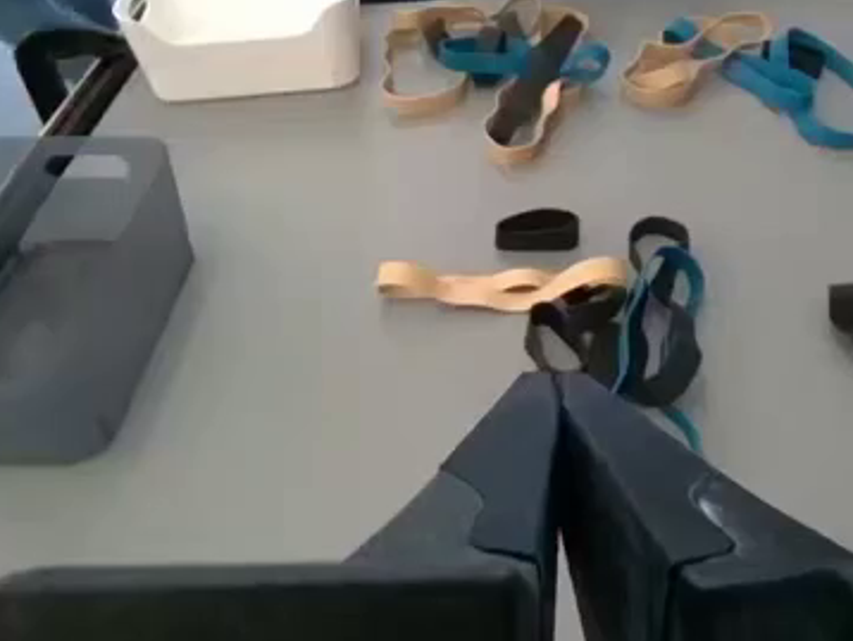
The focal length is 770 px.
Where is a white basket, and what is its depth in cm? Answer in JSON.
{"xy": [232, 10], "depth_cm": 73.8}
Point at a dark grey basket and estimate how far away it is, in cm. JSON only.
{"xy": [36, 330], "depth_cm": 46.8}
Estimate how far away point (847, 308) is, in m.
0.442
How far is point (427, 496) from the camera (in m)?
0.070
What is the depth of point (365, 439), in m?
0.409
